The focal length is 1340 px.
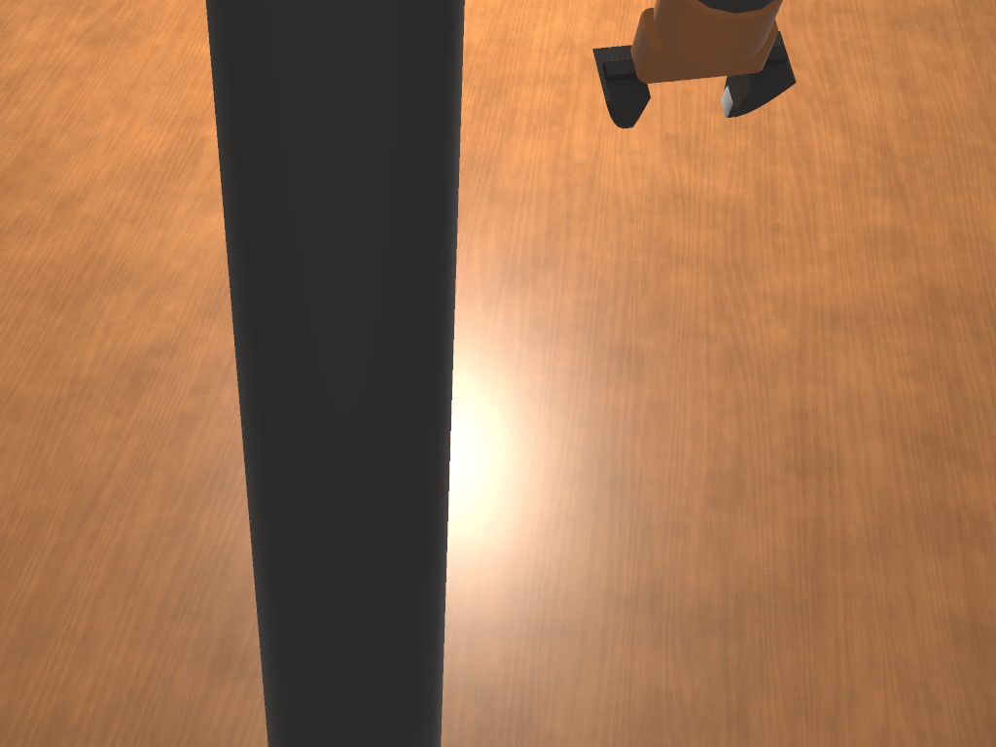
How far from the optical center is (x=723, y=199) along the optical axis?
1318 mm

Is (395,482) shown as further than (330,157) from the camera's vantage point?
Yes

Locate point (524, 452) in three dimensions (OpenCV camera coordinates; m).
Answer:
(0.021, 0.063, 1.068)

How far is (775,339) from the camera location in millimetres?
1167

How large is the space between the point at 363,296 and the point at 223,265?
0.937m

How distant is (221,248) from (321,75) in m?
0.987

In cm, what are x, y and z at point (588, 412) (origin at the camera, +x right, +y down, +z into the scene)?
(7.5, 3.2, 110.1)

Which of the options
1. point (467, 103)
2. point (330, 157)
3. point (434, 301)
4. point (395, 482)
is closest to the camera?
point (330, 157)

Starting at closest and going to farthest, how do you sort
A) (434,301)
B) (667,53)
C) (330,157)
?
(330,157), (434,301), (667,53)

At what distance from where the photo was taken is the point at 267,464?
0.375 m

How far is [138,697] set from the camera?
902 mm

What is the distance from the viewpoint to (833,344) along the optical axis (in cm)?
116.2

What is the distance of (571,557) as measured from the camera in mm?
990

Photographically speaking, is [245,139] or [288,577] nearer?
[245,139]

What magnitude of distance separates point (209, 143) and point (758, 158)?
56.5 cm

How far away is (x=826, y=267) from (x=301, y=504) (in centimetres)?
94.4

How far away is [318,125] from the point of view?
308mm

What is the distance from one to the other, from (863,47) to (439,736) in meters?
1.253

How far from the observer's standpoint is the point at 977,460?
1062mm

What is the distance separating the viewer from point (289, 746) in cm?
44.5

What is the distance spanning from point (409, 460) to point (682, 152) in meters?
1.057

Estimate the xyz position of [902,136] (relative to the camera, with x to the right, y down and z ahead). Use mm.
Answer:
(422, -247, 1400)

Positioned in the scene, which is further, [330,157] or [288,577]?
[288,577]
